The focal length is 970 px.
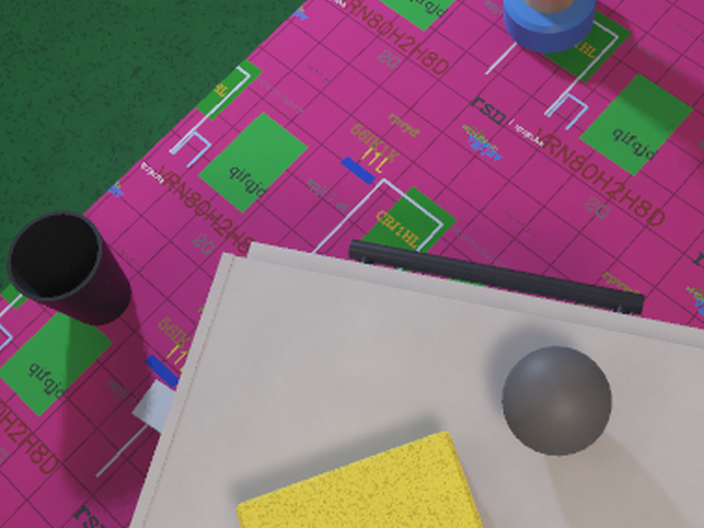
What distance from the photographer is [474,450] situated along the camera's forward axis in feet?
1.359

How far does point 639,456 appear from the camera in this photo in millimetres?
401

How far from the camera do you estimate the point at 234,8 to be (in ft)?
6.559

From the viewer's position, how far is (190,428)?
1.442 feet

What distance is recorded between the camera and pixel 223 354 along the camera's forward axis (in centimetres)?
45.1

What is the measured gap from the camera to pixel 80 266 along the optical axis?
0.782 m

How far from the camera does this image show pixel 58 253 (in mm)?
759

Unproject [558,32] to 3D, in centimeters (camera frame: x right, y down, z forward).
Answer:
(16.6, -18.5, 77.6)

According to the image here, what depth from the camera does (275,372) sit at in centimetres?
44.3

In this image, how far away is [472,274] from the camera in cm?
51.6
